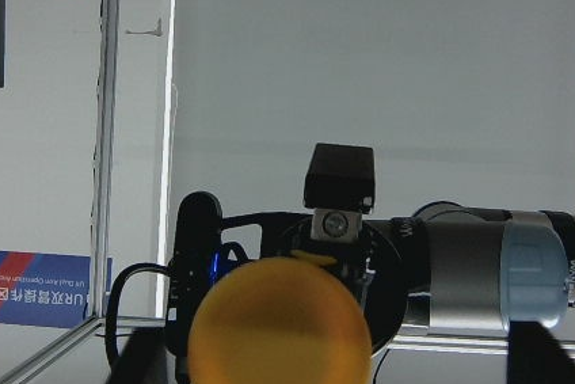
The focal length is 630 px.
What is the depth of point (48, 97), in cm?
243.0
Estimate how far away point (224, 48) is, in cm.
245.1
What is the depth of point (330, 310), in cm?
19.6
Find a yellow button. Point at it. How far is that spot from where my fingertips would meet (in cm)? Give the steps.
Where the fingertips would meet: pixel (335, 349), depth ≈ 16.0 cm
Yellow button: pixel (280, 348), depth ≈ 19.2 cm
Ahead = object depth - fingertip depth = 19.2 - 16.0 = 3.2 cm
Right of the fingertips ≈ -1.5 cm
Down from the fingertips ≈ 1.1 cm
Distance = √(ahead² + right² + down²) = √(3.2² + (-1.5)² + 1.1²) = 3.7 cm
